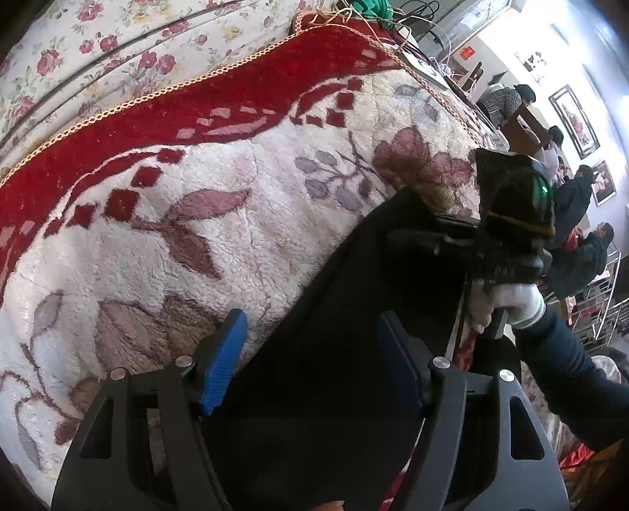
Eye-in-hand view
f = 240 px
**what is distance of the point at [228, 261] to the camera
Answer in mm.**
133 mm

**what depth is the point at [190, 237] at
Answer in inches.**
5.1 in

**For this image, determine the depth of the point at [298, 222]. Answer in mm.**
172 mm

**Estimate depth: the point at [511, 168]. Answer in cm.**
14.7 cm

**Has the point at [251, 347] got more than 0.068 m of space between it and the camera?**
yes

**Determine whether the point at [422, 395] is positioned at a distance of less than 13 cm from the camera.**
yes

